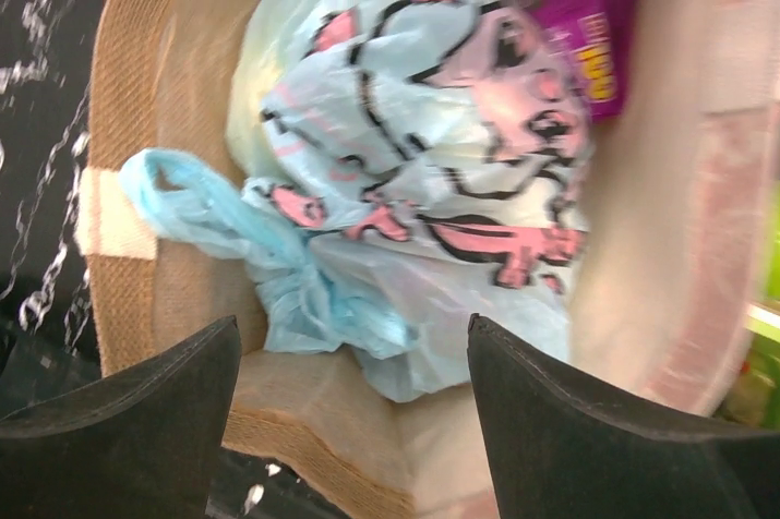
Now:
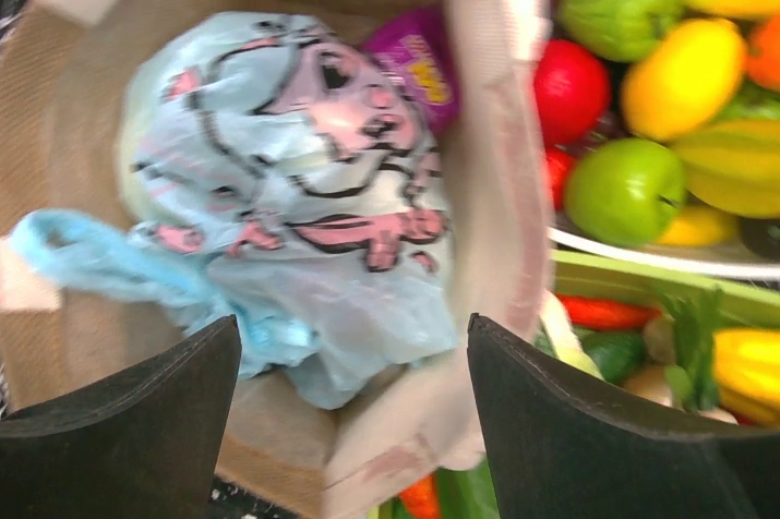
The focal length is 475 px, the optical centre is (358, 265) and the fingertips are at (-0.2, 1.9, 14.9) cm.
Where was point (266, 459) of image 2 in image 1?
[357, 472]
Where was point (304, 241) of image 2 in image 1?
[437, 240]
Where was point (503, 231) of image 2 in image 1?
[661, 278]
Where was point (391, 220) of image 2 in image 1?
[534, 236]
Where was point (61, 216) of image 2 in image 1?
[174, 157]
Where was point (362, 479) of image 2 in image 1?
[459, 518]
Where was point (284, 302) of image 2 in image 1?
[390, 295]
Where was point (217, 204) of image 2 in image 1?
[338, 172]
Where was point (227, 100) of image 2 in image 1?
[389, 61]
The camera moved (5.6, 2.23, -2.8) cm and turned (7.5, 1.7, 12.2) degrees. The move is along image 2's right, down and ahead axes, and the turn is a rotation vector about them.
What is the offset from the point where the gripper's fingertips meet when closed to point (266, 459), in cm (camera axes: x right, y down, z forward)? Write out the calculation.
Match in image 1: (357, 472)
Lens distortion: small
Without the rotation = (357, 472) rotated by (-7.5, -1.7, -12.2) degrees = (396, 547)
Parallax in x = 396 − 266 = 130 px
Pixels from centre = 396 − 358 = 38 px
Depth = (focal length × move right − pixels from centre × move ahead) ÷ parallax = (475 × 5.6 − 38 × (-2.8)) ÷ 130 = (2660 − (-106.4)) ÷ 130 = 2766.4 ÷ 130 = 21.3 cm
Right of the camera = (x − centre x) × depth ÷ focal length = (266 − 358) × 21.3 ÷ 475 = -4.1 cm
Down from the camera = (y − centre y) × depth ÷ focal length = (459 − 265) × 21.3 ÷ 475 = 8.7 cm
From the fingertips = (right, down, depth) − fingertips = (-4.1, 8.7, 21.3) − (-0.2, 1.9, 14.9) = (-3.9, 6.8, 6.4) cm
Between the fingers? no
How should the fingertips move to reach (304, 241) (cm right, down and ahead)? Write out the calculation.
Match in image 1: (437, 240)
Lens distortion: small
Without the rotation = (437, 240) rotated by (-7.5, -1.7, -12.2) degrees = (422, 287)
Parallax in x = 422 − 304 = 118 px
Pixels from centre = 422 − 358 = 64 px
Depth = (focal length × move right − pixels from centre × move ahead) ÷ parallax = (475 × 5.6 − 64 × (-2.8)) ÷ 118 = (2660 − (-179.2)) ÷ 118 = 2839.2 ÷ 118 = 24.1 cm
Right of the camera = (x − centre x) × depth ÷ focal length = (304 − 358) × 24.1 ÷ 475 = -2.7 cm
Down from the camera = (y − centre y) × depth ÷ focal length = (241 − 265) × 24.1 ÷ 475 = -1.2 cm
From the fingertips = (right, down, depth) − fingertips = (-2.7, -1.2, 24.1) − (-0.2, 1.9, 14.9) = (-2.5, -3.1, 9.2) cm
Between the fingers? no
